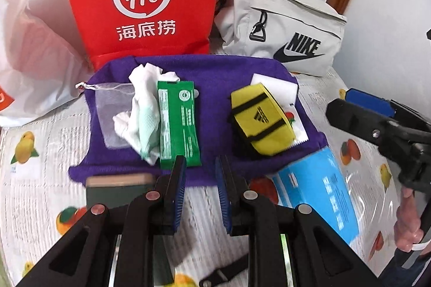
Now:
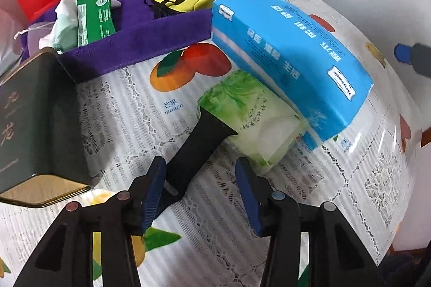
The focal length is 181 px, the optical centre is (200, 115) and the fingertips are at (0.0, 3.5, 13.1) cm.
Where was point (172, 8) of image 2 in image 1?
[253, 145]
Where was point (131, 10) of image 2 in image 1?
[209, 110]
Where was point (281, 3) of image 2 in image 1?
[331, 172]
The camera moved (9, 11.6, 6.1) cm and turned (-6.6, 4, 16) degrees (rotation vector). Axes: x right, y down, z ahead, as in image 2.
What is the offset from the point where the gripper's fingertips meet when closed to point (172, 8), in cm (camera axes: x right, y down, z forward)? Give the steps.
Same point in image 1: (253, 145)
Lens distortion: too large to triangulate
Depth by eye: about 17.7 cm
Right of the camera: about -3.2 cm
Down from the camera: about -12.1 cm
Offset = (right, down, depth) - fingertips = (-3.2, -12.1, 17.7) - (0.0, 3.5, 13.1) = (-3.2, -15.6, 4.6) cm
Between the fingers? no
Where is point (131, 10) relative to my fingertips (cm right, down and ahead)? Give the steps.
Same point in image 1: (209, 110)
Lens distortion: too large to triangulate
Depth by eye: about 22.3 cm
Right of the camera: about -10.3 cm
Down from the camera: about -15.7 cm
Offset = (right, down, depth) - fingertips = (-10.3, -15.7, 22.3) - (0.0, 3.5, 13.1) = (-10.3, -19.2, 9.2) cm
Between the fingers? no
